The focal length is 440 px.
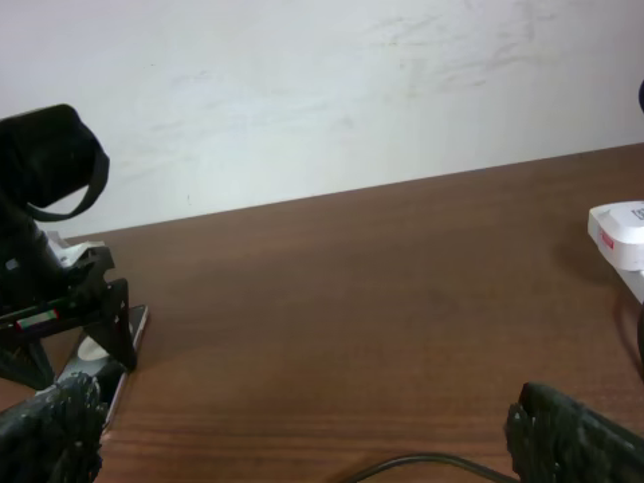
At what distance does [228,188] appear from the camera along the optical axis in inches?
25.77

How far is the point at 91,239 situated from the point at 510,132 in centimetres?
65.0

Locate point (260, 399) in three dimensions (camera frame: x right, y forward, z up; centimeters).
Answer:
(-4.7, 32.9, -11.9)

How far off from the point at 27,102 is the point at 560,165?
2.440ft

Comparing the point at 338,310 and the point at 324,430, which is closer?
the point at 324,430

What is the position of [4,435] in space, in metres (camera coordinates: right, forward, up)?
(-0.049, 0.066, -0.030)

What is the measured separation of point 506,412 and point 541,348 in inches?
2.47

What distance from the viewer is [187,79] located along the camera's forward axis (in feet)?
1.913

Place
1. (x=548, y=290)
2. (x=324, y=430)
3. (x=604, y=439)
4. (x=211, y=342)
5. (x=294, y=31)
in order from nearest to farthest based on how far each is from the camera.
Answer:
(x=604, y=439) → (x=324, y=430) → (x=548, y=290) → (x=211, y=342) → (x=294, y=31)

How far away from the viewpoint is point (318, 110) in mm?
583

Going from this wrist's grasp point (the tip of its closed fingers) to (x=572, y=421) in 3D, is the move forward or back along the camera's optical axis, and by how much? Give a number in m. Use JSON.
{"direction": "back", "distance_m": 0.019}

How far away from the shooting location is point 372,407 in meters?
0.299

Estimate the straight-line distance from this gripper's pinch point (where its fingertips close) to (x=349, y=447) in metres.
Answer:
0.207

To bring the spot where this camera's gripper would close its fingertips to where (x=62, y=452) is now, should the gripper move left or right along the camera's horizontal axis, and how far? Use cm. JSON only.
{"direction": "left", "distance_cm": 4.6}

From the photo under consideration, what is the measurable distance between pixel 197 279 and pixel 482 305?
314mm

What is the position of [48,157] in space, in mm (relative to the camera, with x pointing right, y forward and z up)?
(-207, 322, 63)

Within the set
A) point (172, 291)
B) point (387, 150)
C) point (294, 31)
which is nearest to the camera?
point (172, 291)

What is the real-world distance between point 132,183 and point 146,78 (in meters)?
0.166

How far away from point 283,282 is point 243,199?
0.239m

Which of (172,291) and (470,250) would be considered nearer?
(470,250)

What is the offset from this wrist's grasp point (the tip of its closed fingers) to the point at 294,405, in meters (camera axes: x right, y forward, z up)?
(-0.017, 0.221, -0.085)

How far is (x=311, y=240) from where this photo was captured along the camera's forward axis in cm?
52.5

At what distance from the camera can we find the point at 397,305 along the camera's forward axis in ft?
1.268

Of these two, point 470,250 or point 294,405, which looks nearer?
point 294,405

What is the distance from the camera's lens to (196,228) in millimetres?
640

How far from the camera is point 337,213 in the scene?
22.53 inches

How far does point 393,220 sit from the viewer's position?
52.3 cm
